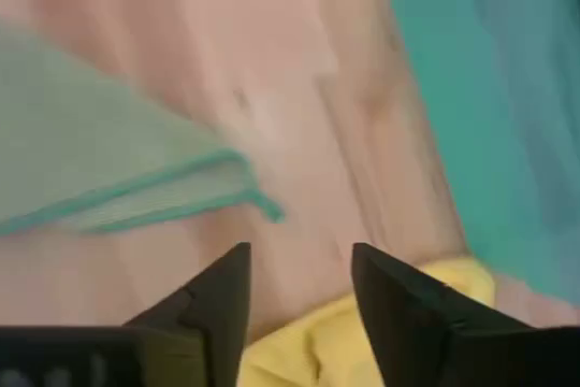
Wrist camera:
**Question:** How far must the end effector travel sideways and vertically to aim directly at the point seen at (515, 128)?
**Answer:** The end effector points straight at the point seen at (515, 128) after shifting 17.9 cm right and 1.0 cm up.

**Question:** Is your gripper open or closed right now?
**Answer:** My gripper is open.

**Question:** For the yellow towel seen at (321, 344), what's the left/right correction for the gripper?
**Answer:** Compared with the fingertips, the yellow towel seen at (321, 344) sits off to the side by 2.3 cm right.

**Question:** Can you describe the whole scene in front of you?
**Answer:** I see several pieces of cloth spread on a light, pinkish wooden surface. A pale green cloth with a teal edge is on the left, a teal cloth is at the upper right, and a yellow cloth is at the bottom near my black gripper fingers. The picture is rather blurry.

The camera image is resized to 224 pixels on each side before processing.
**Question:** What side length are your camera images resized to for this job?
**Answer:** 224 pixels

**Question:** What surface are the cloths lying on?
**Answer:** A light wooden surface

